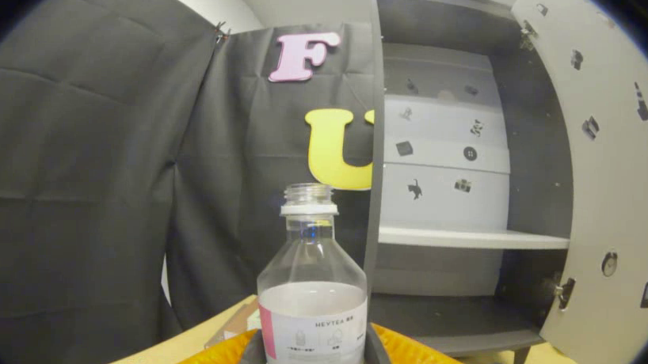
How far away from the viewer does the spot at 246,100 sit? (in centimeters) That's 96.5cm.
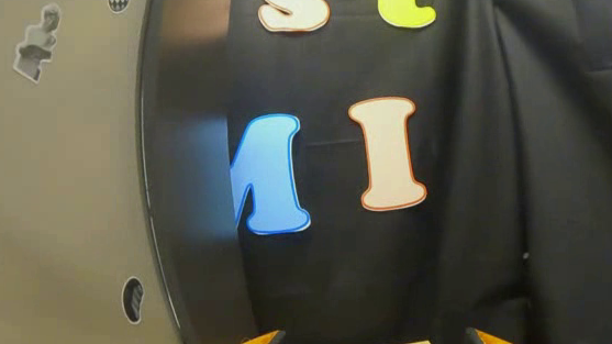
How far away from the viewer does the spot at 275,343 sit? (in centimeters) That's 13.5cm.
